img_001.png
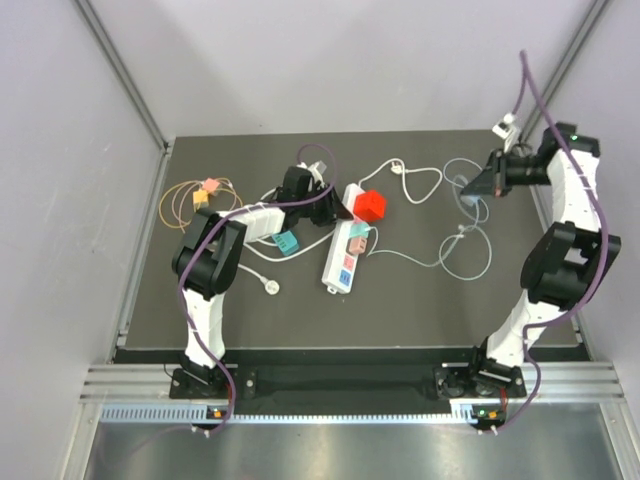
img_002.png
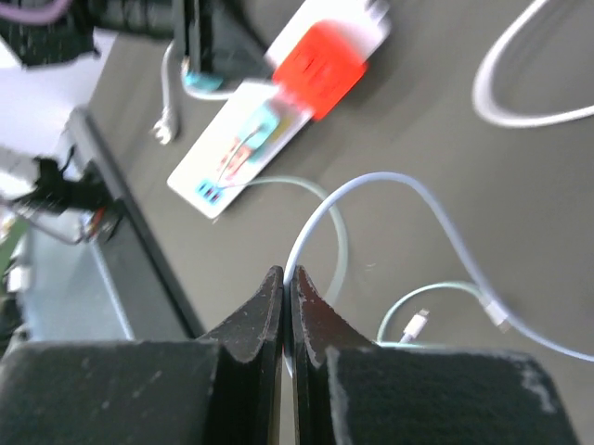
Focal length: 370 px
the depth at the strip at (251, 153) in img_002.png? ~42.2 cm
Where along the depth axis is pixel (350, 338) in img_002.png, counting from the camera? ~7.9 cm
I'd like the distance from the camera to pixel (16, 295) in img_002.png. ~98.3 cm
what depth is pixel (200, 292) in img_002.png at ~51.7 cm
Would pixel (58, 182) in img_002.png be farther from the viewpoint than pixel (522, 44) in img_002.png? Yes
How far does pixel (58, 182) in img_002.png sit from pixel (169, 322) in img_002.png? ~33.4 cm
